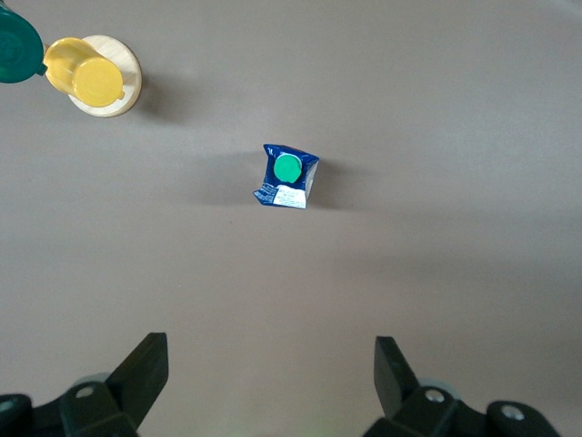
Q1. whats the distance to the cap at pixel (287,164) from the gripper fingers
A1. The Euclidean distance from the gripper fingertips to the cap at pixel (287,164) is 281 millimeters.

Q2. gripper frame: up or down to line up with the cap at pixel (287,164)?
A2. For pointing at the cap at pixel (287,164), the required vertical shift in the end effector's frame is up.

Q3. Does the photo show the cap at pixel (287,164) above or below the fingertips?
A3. The cap at pixel (287,164) appears above the fingertips in the photo.

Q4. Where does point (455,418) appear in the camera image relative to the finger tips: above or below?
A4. In the camera image, point (455,418) is below the finger tips.

